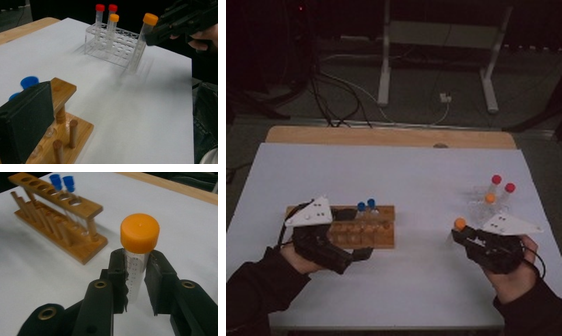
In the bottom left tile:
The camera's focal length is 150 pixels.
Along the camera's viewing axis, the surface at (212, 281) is 22.4 cm out.
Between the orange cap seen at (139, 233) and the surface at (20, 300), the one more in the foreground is the orange cap seen at (139, 233).
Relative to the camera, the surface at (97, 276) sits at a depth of 25.3 cm.
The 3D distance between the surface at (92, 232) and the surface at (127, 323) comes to 15.7 cm.
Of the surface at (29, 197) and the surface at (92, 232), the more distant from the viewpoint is the surface at (29, 197).
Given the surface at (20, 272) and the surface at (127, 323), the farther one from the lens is the surface at (20, 272).
